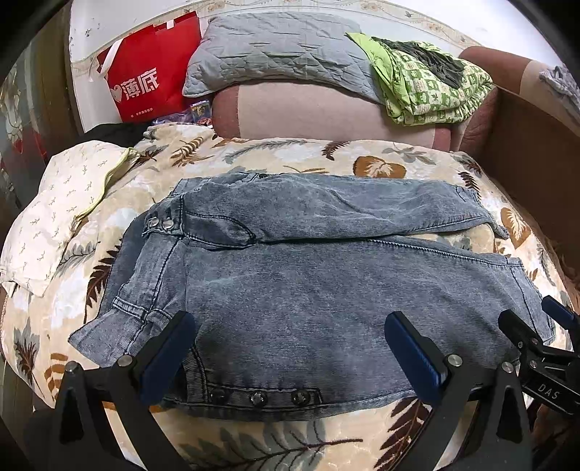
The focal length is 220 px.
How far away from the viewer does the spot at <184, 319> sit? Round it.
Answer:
approximately 10 centimetres
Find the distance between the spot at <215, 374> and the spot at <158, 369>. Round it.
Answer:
approximately 9 centimetres
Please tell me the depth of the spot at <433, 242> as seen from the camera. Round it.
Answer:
approximately 26 centimetres
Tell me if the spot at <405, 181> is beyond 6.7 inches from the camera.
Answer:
yes
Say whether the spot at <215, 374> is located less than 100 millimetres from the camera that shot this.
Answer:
no
